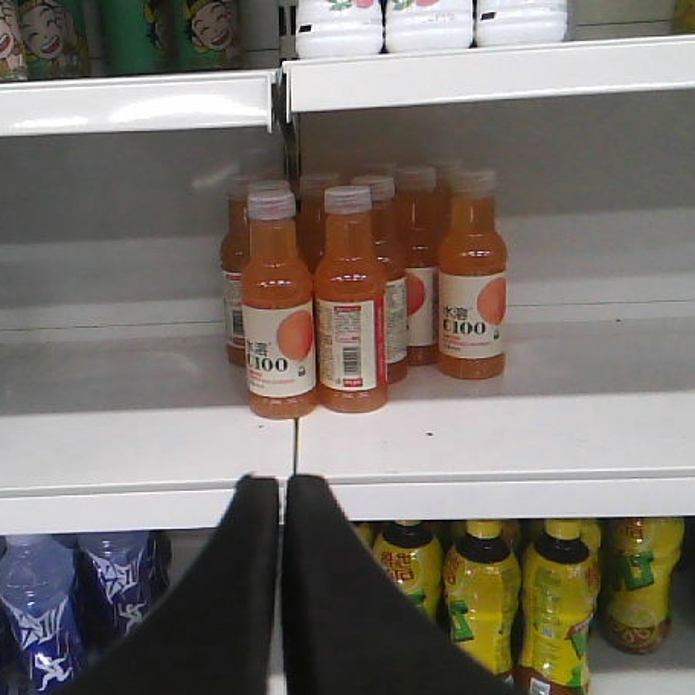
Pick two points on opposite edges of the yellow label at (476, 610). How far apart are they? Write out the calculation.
Real size ≈ 5.7 cm
Edge pixels: (449, 608), (514, 615)
Apparent size = √((514 - 449)² + (615 - 608)²) = 65 px
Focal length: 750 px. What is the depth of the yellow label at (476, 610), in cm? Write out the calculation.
Depth = focal length × real size / apparent size = 750 × 5.7 / 65 = 65.8 cm
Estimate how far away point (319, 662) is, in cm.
6.9
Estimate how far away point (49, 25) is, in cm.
65.7
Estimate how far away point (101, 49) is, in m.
0.774
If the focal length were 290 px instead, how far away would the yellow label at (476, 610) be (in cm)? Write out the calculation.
Depth = focal length × real size / apparent size = 290 × 5.7 / 65 = 25.4 cm
